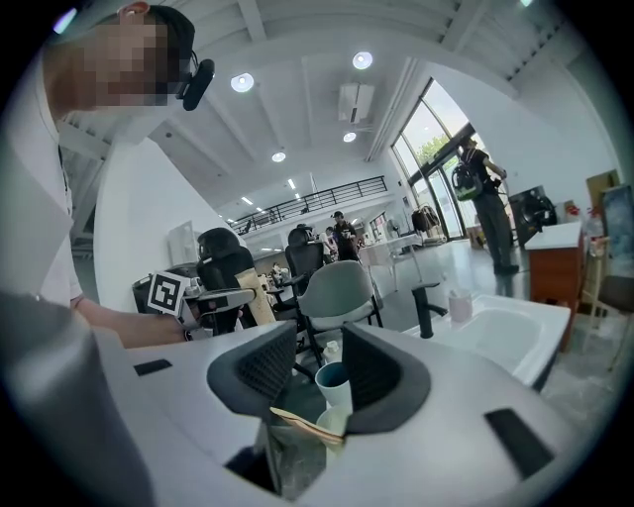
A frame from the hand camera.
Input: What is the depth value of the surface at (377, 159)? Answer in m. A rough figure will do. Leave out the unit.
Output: 6.0
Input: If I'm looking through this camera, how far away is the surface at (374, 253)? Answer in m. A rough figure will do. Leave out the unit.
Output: 2.3
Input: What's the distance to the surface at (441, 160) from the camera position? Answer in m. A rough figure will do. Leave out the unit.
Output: 3.1
